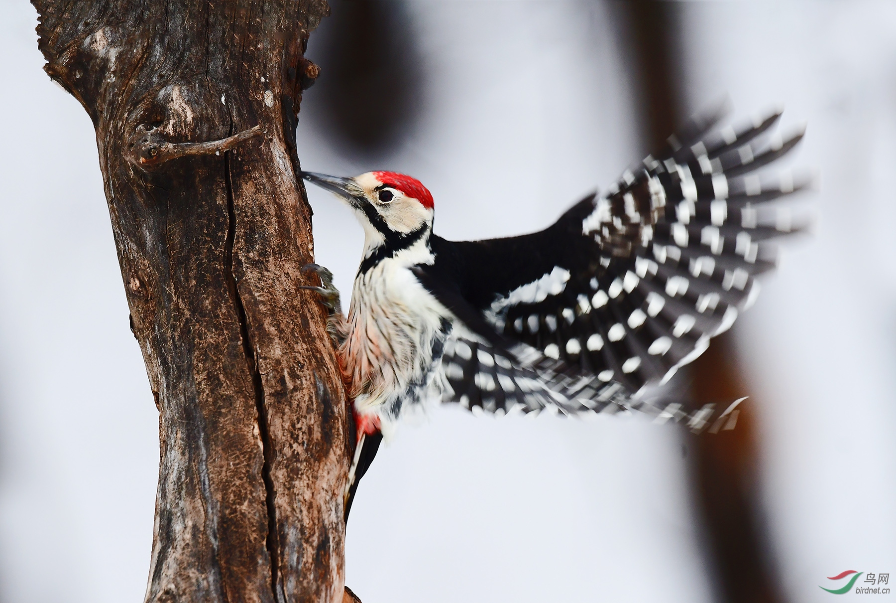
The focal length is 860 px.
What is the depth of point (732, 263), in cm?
39.0
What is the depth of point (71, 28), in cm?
40.6
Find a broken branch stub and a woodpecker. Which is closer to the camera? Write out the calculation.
Broken branch stub: at (167, 151), depth ≈ 37.0 cm
Woodpecker: at (560, 288), depth ≈ 42.9 cm
Comparison: 37.0 < 42.9
Closer: broken branch stub
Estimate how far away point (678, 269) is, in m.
0.403
